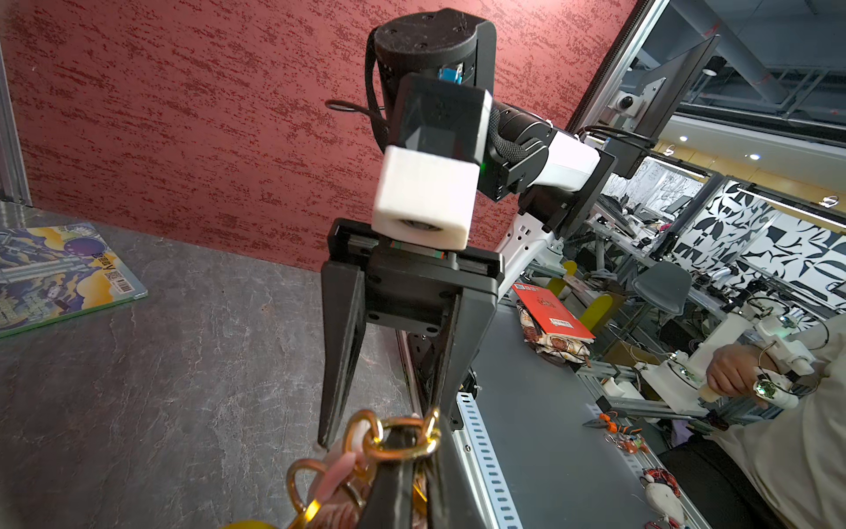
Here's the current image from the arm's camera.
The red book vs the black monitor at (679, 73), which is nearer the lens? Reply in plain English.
Of the red book and the black monitor at (679, 73), the camera is closer to the black monitor.
